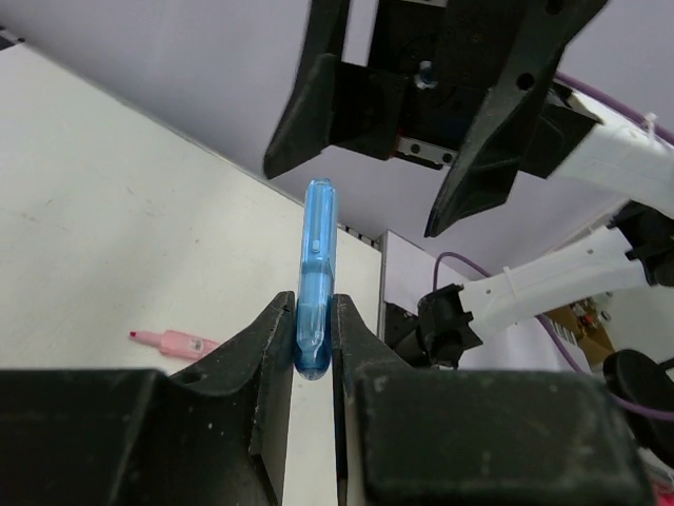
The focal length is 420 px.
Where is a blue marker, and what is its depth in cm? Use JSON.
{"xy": [312, 350], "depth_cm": 13.1}
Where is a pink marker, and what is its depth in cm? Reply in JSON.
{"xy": [174, 343], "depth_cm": 44.7}
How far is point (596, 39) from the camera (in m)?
0.57
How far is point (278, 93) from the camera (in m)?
0.67
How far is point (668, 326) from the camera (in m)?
1.99
